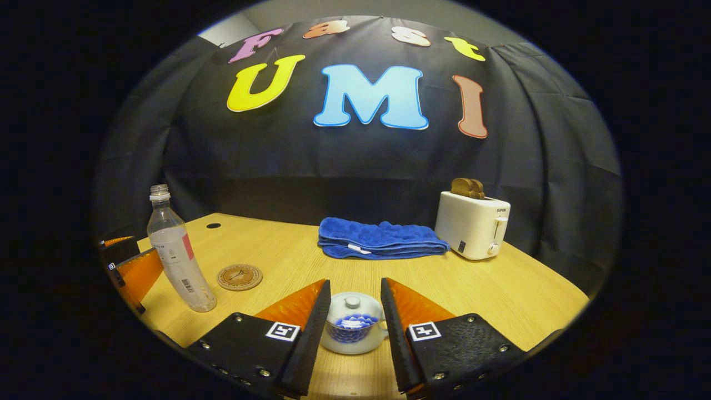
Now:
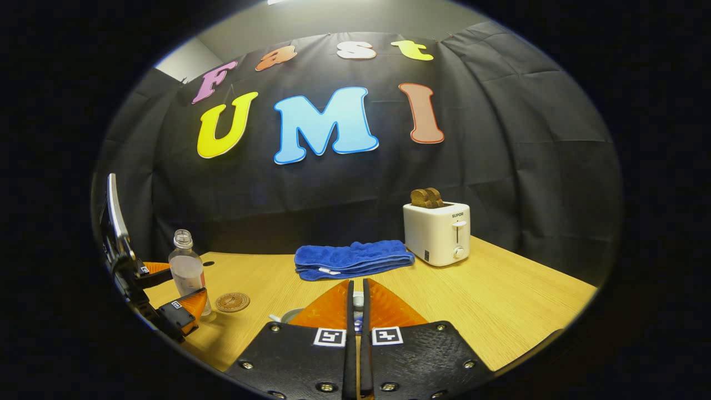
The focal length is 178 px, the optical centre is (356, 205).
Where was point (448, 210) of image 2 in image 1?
[492, 204]
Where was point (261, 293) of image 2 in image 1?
[277, 268]
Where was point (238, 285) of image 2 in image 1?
[247, 256]
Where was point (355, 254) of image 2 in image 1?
[387, 234]
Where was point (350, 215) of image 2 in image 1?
[384, 193]
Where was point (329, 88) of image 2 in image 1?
[382, 64]
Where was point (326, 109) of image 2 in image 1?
[378, 81]
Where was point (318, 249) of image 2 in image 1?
[345, 223]
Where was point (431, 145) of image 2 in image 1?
[474, 139]
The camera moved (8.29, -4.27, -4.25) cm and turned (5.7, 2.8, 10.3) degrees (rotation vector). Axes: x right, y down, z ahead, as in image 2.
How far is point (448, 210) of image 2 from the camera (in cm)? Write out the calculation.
Match in image 1: (492, 204)
Lens distortion: too large to triangulate
Depth by eye ≈ 38.6 cm
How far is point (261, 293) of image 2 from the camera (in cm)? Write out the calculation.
Match in image 1: (277, 268)
Lens distortion: too large to triangulate
Depth by eye ≈ 34.1 cm
